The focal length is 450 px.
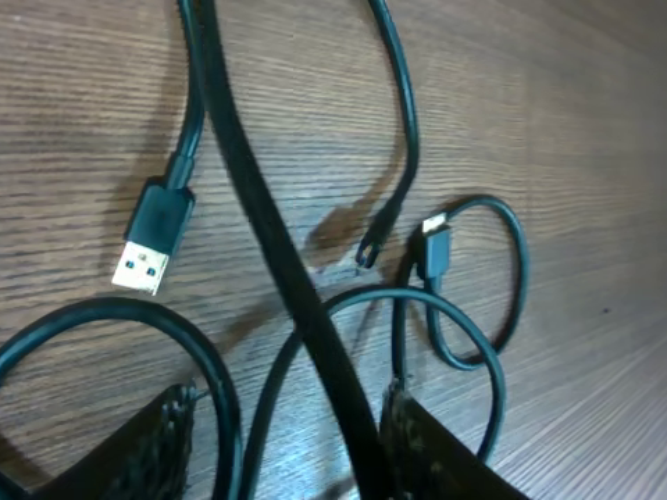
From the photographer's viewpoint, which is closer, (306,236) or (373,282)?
(306,236)

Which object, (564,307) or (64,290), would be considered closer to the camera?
(64,290)

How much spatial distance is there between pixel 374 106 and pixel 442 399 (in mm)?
142

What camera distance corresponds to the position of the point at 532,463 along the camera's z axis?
0.286 meters

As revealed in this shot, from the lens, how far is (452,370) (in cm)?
22.9

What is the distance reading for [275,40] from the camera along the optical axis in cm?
15.8

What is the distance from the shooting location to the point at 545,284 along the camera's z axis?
0.958 ft

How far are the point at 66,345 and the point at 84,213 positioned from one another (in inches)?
1.41

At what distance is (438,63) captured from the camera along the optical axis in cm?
21.9

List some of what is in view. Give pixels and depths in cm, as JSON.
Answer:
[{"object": "small plug", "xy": [435, 253], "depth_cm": 20.3}, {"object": "silvery USB plug", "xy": [150, 243], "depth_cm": 12.2}]

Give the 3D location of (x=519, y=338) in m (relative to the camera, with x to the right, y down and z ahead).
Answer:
(0.107, 0.051, 0.272)

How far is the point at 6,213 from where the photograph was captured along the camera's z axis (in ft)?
0.345

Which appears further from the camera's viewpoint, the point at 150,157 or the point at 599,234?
the point at 599,234

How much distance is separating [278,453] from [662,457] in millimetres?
459

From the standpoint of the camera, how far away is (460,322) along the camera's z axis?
21.1 centimetres

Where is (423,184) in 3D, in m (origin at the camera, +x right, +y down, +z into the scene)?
(0.041, -0.030, 0.212)

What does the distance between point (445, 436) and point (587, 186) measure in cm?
31.4

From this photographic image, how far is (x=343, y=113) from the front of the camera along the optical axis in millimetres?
180
